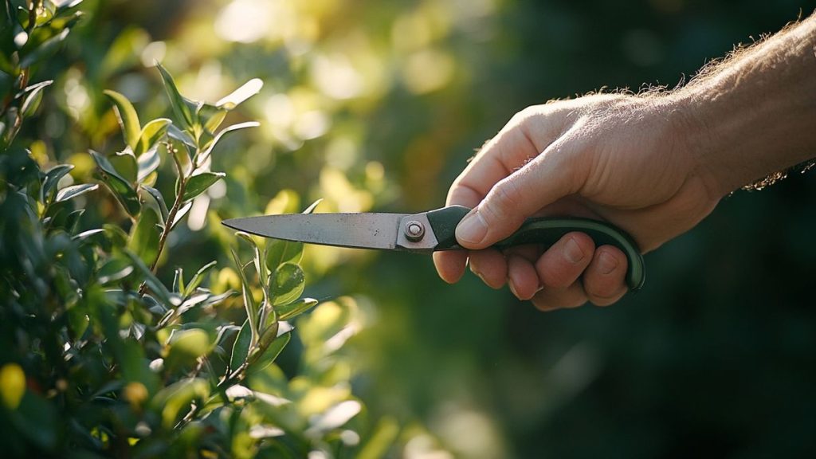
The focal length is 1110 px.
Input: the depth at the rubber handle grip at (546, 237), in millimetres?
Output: 551 mm
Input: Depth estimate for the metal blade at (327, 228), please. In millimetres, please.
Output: 488 mm
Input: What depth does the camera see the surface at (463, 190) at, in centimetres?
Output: 59.2 cm
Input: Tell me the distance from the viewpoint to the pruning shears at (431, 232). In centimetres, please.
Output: 52.7 cm
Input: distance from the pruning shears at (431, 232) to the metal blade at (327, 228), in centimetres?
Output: 6.1 cm
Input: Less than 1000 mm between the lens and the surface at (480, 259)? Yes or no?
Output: Yes
